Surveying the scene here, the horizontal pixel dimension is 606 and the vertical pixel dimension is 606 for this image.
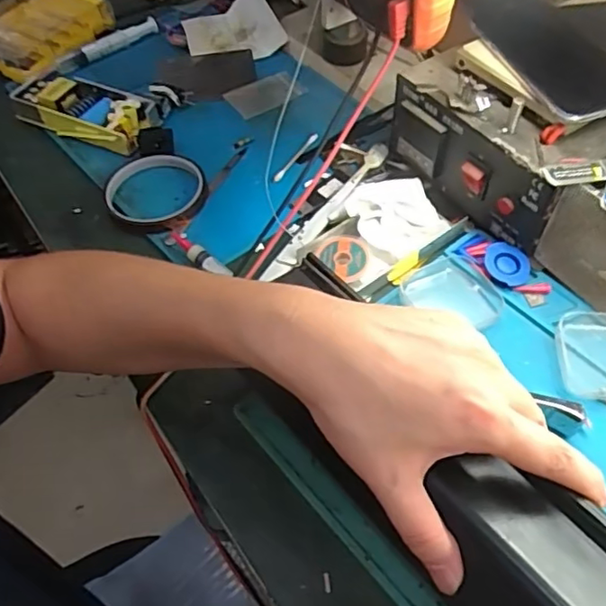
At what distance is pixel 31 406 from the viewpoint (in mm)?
1248

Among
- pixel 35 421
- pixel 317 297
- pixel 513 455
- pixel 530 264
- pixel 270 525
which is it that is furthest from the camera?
pixel 35 421

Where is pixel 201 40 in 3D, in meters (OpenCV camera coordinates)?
(-0.109, -0.280, 0.649)

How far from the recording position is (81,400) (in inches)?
49.31

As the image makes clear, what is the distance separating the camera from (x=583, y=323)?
0.421 m

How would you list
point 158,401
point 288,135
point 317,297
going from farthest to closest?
point 288,135
point 158,401
point 317,297

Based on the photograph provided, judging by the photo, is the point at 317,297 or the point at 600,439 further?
the point at 600,439

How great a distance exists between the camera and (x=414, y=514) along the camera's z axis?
268 millimetres

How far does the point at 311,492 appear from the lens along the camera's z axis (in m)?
0.363

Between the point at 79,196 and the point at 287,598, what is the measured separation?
37.3 centimetres

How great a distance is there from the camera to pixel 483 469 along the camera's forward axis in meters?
0.293

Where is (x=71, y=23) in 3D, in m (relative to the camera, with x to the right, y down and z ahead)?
(-0.249, -0.300, 0.657)

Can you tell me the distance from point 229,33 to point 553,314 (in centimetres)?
45.7

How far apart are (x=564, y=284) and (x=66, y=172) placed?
44.1 cm

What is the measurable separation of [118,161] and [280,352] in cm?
35.2

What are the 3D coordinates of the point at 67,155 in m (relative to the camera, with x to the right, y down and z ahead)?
(-0.221, -0.138, 0.569)

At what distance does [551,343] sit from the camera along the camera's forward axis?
16.48 inches

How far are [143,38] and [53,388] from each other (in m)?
0.847

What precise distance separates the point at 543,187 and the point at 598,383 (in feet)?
0.452

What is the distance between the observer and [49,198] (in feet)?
1.747

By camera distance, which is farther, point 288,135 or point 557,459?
point 288,135

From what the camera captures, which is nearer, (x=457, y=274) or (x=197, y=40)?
(x=457, y=274)

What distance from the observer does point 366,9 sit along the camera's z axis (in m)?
0.422
